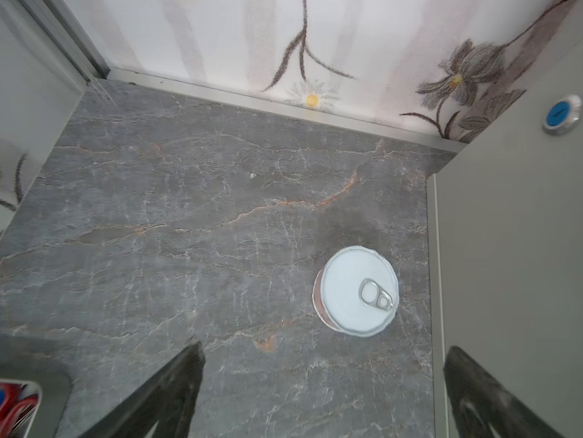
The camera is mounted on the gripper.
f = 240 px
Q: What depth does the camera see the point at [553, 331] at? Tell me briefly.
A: Its depth is about 0.138 meters.
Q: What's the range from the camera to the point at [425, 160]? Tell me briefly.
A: 0.338 meters from the camera.
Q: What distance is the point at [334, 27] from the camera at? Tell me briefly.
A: Somewhere near 0.277 meters.
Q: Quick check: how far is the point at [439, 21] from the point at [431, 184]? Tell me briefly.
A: They're about 0.174 meters apart.
